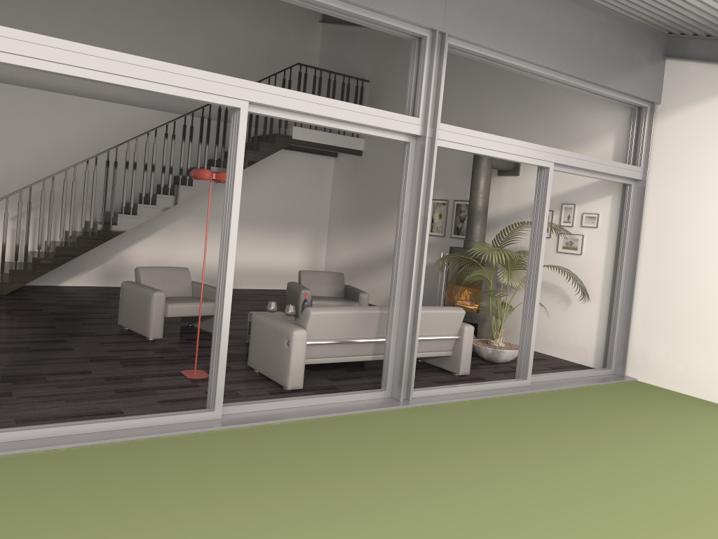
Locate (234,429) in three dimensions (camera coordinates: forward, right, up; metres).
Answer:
(4.21, -0.84, -1.24)

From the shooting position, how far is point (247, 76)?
1237cm

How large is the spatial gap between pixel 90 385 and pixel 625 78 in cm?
585

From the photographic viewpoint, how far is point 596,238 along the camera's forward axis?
24.4ft

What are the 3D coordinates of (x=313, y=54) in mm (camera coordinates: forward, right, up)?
(13157, -958, 4042)

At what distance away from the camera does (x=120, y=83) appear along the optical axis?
3762 mm

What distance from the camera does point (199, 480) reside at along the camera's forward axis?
3.37 metres

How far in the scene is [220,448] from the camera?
3852 mm

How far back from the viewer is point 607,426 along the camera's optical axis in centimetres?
508

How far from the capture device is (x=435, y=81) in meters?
5.13

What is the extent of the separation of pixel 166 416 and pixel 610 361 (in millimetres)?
5059

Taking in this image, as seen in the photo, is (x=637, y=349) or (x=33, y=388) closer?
(x=33, y=388)

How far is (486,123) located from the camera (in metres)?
9.05

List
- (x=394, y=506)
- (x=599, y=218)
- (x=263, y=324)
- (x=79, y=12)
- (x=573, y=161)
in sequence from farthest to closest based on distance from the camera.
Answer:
1. (x=79, y=12)
2. (x=599, y=218)
3. (x=573, y=161)
4. (x=263, y=324)
5. (x=394, y=506)

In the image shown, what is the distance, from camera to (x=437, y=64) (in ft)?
16.8

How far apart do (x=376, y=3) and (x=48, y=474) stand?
12.4 ft

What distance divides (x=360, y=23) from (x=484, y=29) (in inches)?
45.5

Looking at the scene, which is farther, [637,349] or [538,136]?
[538,136]

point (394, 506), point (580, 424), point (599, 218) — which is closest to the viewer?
point (394, 506)

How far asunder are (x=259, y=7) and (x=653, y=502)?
11.4m

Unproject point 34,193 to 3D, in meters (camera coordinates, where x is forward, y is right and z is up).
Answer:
(9.55, -4.99, 0.80)

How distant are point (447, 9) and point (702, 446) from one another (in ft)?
13.0

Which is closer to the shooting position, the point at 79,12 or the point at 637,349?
the point at 637,349
